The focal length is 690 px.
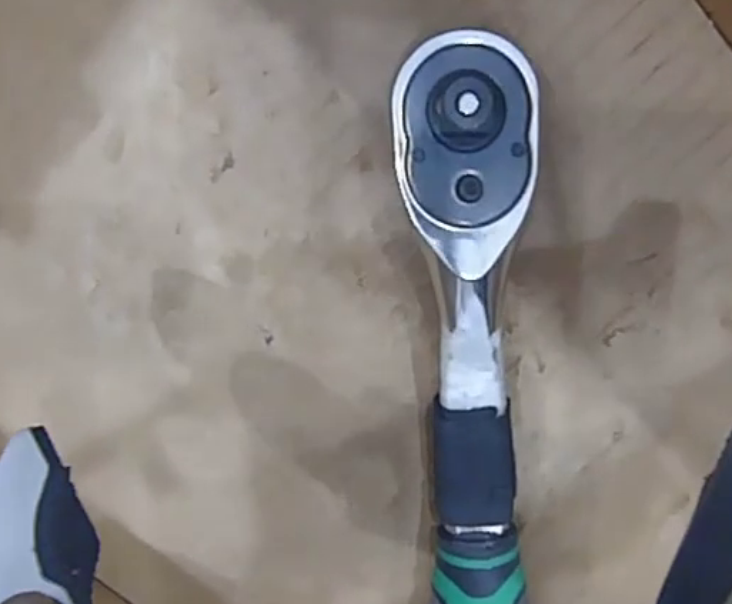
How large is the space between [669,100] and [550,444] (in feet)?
0.31

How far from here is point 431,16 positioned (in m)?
0.17

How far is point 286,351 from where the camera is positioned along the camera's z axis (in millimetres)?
187

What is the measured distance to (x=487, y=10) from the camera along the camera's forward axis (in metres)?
0.16

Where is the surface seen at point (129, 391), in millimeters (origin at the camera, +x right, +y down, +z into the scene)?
(-65, 27, 193)

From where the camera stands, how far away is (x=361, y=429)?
0.19 m

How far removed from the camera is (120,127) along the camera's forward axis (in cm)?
17.7

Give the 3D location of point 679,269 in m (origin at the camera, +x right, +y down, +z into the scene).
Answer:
(0.080, -0.007, 0.172)

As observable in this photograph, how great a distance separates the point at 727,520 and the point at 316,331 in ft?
0.39

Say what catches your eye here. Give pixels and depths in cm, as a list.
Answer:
- ratchet wrench (463, 409): 16.6 cm

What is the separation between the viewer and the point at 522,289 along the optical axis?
0.582 feet

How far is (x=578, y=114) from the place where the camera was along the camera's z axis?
0.548 ft

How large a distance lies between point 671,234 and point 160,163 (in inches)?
5.08

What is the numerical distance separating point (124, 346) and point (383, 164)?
0.08 meters

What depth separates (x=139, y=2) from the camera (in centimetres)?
17.0
